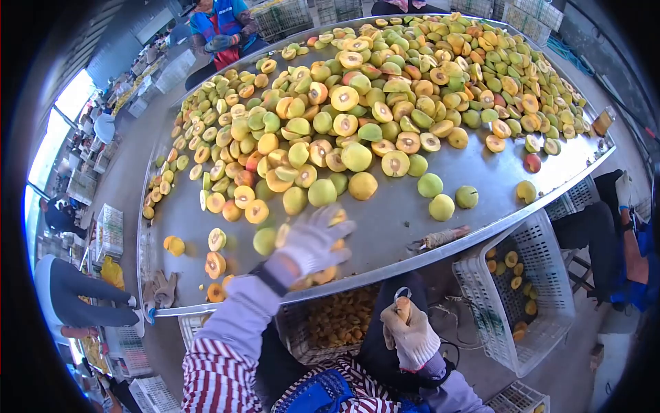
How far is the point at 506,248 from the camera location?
72.0 cm

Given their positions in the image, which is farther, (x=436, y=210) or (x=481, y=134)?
(x=481, y=134)

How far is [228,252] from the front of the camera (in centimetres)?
51.0

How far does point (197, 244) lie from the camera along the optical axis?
1.743 ft

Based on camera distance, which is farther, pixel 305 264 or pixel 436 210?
pixel 436 210

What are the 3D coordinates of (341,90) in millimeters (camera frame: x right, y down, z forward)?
(-13, -294, 470)

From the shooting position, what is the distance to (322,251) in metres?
0.37

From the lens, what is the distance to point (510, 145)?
46.9cm

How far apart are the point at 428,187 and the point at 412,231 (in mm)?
104

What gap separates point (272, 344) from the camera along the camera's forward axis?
1.650 feet

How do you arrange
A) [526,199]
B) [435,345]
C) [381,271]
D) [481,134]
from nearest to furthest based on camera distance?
[435,345], [381,271], [526,199], [481,134]

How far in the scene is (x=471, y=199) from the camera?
1.361 ft

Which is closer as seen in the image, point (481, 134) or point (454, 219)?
point (454, 219)

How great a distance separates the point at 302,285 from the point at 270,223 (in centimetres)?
18.3

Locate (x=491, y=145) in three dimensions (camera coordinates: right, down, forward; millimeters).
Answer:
(386, -167, 449)

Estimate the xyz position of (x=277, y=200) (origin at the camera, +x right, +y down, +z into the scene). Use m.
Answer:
(-0.180, -0.021, 0.526)

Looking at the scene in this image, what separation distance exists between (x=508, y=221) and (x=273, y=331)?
2.215 feet

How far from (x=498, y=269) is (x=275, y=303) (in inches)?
33.38

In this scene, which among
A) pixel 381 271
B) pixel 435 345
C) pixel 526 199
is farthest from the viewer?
pixel 526 199

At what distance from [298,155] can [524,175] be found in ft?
2.01

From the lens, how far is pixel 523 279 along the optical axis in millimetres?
686

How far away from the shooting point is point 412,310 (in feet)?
0.93

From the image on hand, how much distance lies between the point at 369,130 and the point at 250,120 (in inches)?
12.14
